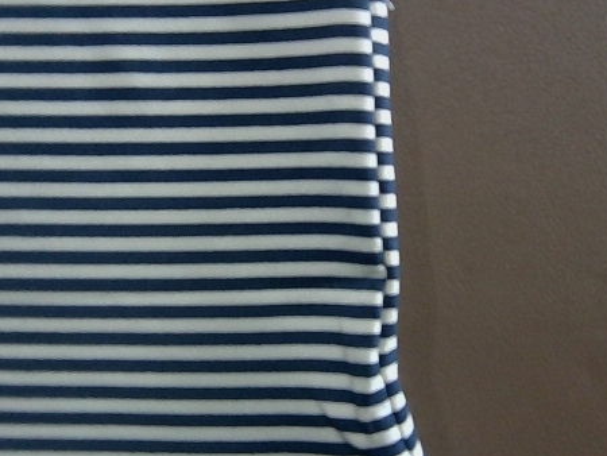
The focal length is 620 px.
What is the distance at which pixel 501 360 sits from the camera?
154mm

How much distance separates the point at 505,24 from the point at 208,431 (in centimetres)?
12.0

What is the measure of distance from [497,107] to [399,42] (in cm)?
2.8

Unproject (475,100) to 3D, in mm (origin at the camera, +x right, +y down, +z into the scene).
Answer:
(42, -31, 150)

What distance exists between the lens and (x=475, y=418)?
0.154 meters

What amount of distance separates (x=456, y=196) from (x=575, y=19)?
0.170 ft

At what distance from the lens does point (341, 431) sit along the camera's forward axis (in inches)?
5.87

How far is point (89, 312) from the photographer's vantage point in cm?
15.0

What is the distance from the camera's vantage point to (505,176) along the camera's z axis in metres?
0.152

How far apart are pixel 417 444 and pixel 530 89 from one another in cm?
9.0

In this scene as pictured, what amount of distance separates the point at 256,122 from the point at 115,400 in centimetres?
7.4

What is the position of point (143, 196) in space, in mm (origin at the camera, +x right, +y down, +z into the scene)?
(-38, -8, 149)

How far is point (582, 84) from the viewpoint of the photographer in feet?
0.493

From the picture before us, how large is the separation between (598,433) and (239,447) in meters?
0.087

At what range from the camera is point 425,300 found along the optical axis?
0.153 m

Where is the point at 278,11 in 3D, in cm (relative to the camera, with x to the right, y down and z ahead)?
(-0.6, -5.2, 14.7)

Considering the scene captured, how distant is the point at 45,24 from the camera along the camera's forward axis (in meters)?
0.149

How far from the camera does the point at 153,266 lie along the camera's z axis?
0.490 ft
